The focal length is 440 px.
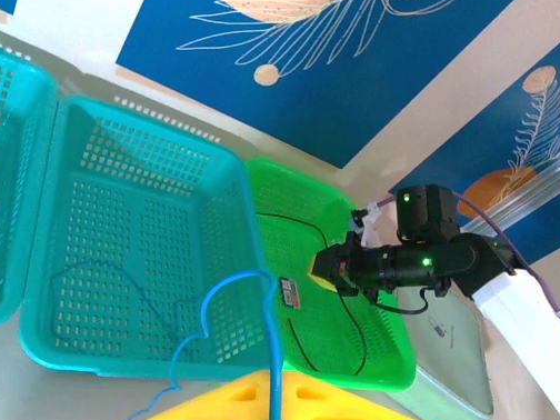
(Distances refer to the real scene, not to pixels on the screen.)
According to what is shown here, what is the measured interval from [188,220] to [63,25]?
0.301 m

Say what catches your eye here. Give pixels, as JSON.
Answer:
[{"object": "blue cable", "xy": [271, 333]}]

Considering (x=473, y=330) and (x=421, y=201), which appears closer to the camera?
(x=421, y=201)

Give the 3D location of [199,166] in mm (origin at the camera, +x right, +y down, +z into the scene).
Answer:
(-120, -65, 651)

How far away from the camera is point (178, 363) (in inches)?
15.37

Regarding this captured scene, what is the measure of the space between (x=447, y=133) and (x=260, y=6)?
401 mm

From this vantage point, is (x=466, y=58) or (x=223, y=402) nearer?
(x=223, y=402)

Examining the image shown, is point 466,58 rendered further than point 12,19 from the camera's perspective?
Yes

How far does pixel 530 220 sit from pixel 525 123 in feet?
0.775

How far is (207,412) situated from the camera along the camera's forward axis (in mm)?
71

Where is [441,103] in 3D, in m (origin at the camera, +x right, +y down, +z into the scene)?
(0.263, -0.172, 0.726)

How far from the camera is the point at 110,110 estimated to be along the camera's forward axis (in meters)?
0.554

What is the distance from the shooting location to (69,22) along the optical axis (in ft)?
1.772

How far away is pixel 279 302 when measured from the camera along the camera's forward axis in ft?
2.191

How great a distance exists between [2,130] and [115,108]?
5.64 inches

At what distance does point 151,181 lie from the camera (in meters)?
0.643

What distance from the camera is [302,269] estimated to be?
754 mm

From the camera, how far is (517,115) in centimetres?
76.7
